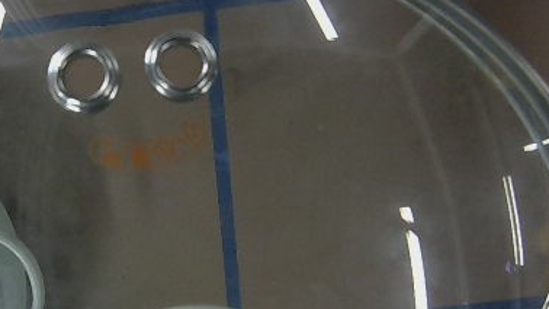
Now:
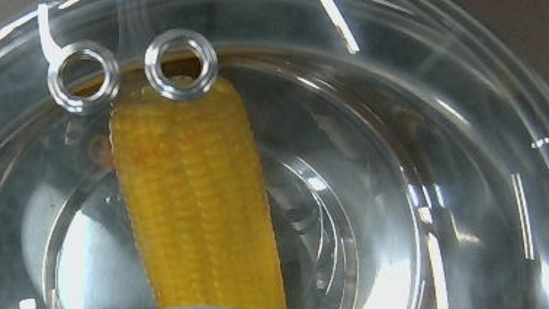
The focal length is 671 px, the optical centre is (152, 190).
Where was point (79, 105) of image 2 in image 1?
moved
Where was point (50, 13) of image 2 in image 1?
out of view
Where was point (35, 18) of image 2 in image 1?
out of view
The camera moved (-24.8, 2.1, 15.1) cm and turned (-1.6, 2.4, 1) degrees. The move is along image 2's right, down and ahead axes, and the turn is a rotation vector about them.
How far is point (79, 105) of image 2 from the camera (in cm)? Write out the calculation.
Same point in image 1: it moved, so can't triangulate
Depth by eye ≈ 19.6 cm
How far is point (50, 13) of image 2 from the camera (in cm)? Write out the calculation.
Same point in image 1: out of view, so can't triangulate
Depth by eye ≈ 17.8 cm
